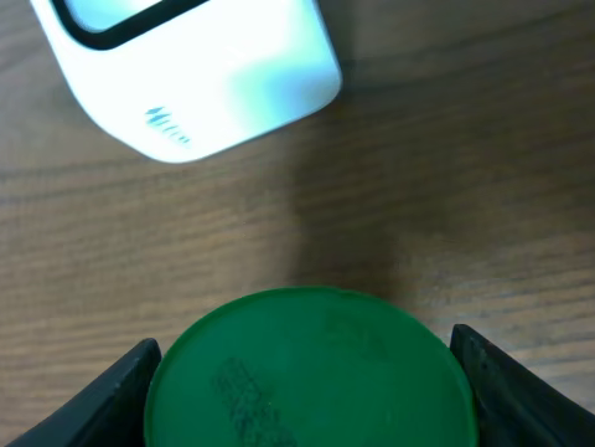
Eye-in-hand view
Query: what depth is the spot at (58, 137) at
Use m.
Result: 0.215
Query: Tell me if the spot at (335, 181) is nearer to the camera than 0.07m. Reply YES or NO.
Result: NO
